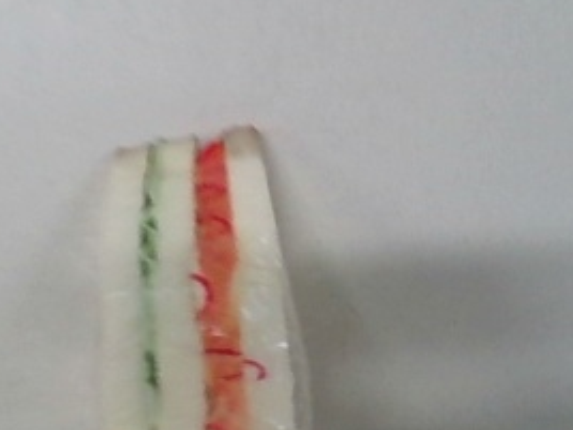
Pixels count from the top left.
[request] I need to know which of the spot at (537, 155) and the spot at (246, 204) is farther from the camera. Answer in JSON.
[reply] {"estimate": "spot at (537, 155)"}
[request] How far is the spot at (497, 413) from where the picture was taken? I need it in cm. Answer in JSON.
[reply] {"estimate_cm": 28.3}
[request] Distance of the spot at (264, 249) from camera < 50 centimeters? Answer in JSON.
[reply] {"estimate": true}
[request] Range to the spot at (191, 152)? I need it in cm. Answer in JSON.
[reply] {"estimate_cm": 25.8}
[request] Please report the distance between the lens and the spot at (424, 24). I need it in cm. Answer in JSON.
[reply] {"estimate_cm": 26.8}
[request] Report the depth value at the spot at (452, 381). I need it in cm. Answer in JSON.
[reply] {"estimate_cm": 28.1}
[request] Straight-line distance, the spot at (424, 24) to the spot at (537, 155)? I need it in cm. Answer in JSON.
[reply] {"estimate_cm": 5.5}
